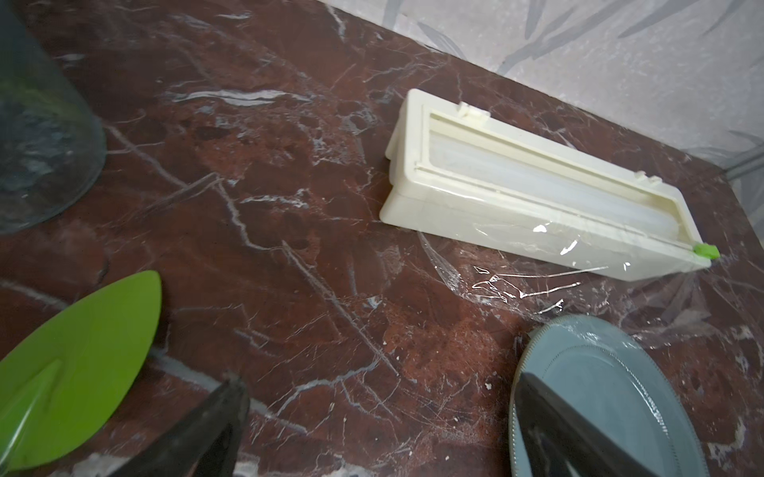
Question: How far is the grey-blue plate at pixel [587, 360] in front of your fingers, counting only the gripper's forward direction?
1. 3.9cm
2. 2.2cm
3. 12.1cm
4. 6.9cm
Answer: 3

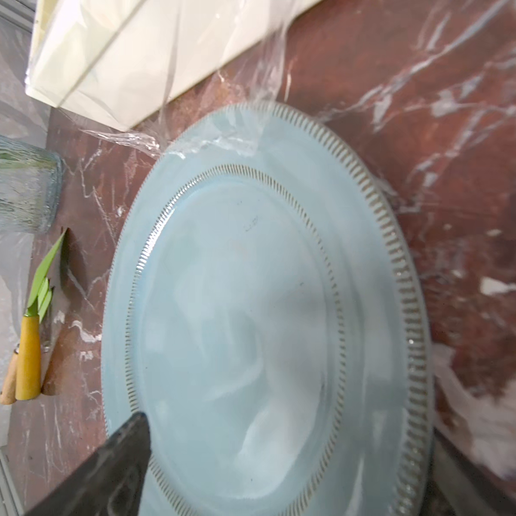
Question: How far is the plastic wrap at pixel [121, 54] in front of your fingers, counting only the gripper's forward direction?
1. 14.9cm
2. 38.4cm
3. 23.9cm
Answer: 1

